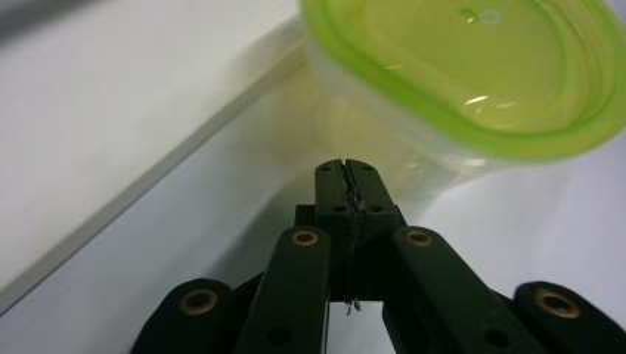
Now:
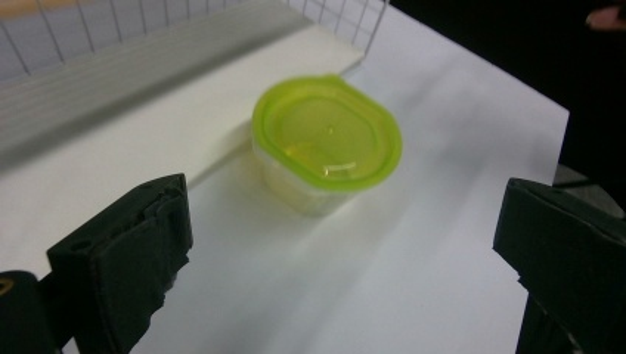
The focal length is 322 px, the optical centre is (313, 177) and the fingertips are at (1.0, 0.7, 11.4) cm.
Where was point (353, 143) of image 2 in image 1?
[517, 54]
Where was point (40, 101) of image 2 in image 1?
out of view
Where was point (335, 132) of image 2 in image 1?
[478, 22]
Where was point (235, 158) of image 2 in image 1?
[265, 94]
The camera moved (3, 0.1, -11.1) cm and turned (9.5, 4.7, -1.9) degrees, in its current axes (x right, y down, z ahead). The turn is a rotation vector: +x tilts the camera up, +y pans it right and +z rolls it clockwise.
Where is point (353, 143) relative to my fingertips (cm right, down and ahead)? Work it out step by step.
In image 1: (517, 54)
Lens distortion: small
Corrected for the turn = (517, 54) rotated by (-9.5, -4.7, 1.9) degrees = (477, 122)
Shift in x = 477 - 353 = 124 px
Pixels from centre = 477 - 313 = 164 px
Depth = (focal length * move right - pixels from centre * move ahead) / shift = (322 * 3 - 164 * (-11.1)) / 124 = (966 - (-1820.4)) / 124 = 2786.4 / 124 = 22.5 cm
Right of the camera = (x - centre x) * depth / focal length = (353 - 313) * 22.5 / 322 = 2.8 cm
Down from the camera = (y - centre y) * depth / focal length = (143 - 177) * 22.5 / 322 = -2.4 cm
From the fingertips = (right, down, depth) - fingertips = (2.8, -2.4, 22.5) - (1.0, 0.7, 11.4) = (1.8, -3.1, 11.1) cm
Is that point where the fingertips would close? no
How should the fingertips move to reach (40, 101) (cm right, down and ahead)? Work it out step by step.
In image 1: out of view, so can't triangulate
Depth by eye ~ 23.3 cm
Right of the camera ~ -20.0 cm
Down from the camera ~ -5.6 cm
From the fingertips = (right, down, depth) - fingertips = (-20.0, -5.6, 23.3) - (1.0, 0.7, 11.4) = (-21.0, -6.3, 11.9) cm
Is that point where the fingertips would close? no
